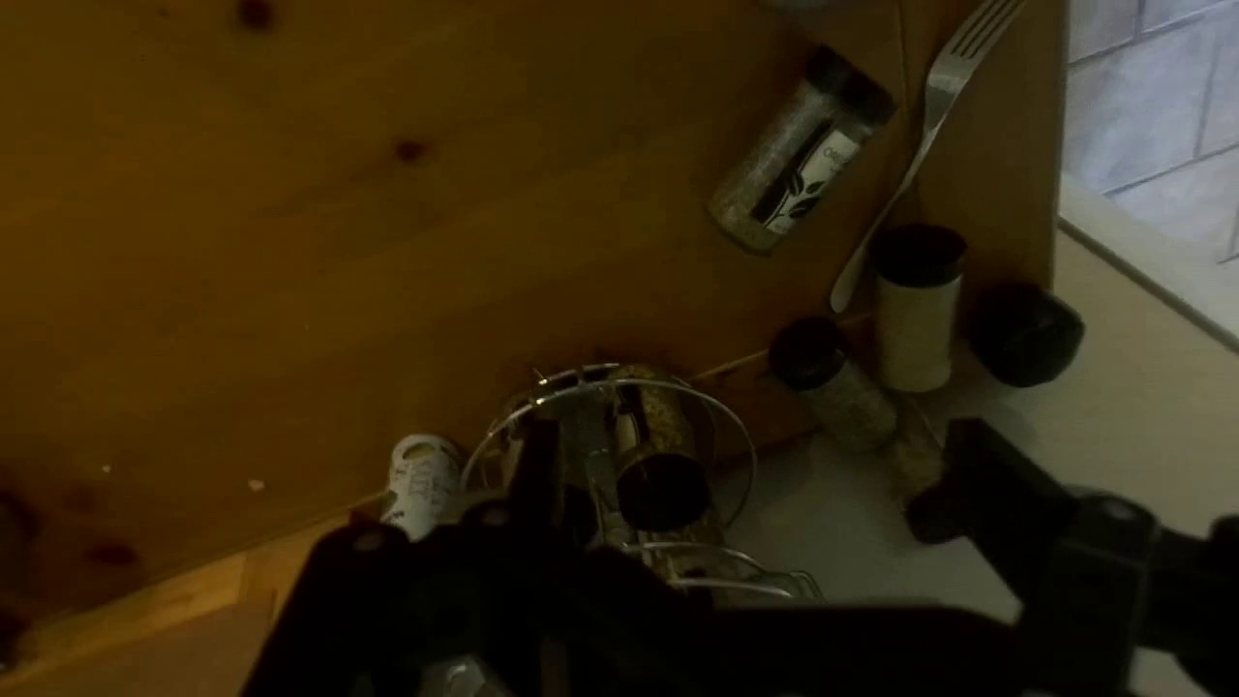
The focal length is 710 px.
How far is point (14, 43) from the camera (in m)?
0.273
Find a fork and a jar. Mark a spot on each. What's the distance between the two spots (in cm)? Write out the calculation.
Fork: pixel (952, 69), depth ≈ 33.6 cm
Jar: pixel (815, 366), depth ≈ 40.4 cm
Offset in the image plane ≈ 14.9 cm
Depth offset = 40.4 - 33.6 = 6.8 cm
Distance = √(offset in the image plane² + depth offset²) = √(14.9² + 6.8²) = 16.4 cm
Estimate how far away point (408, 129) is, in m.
0.316
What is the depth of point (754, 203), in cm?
34.3
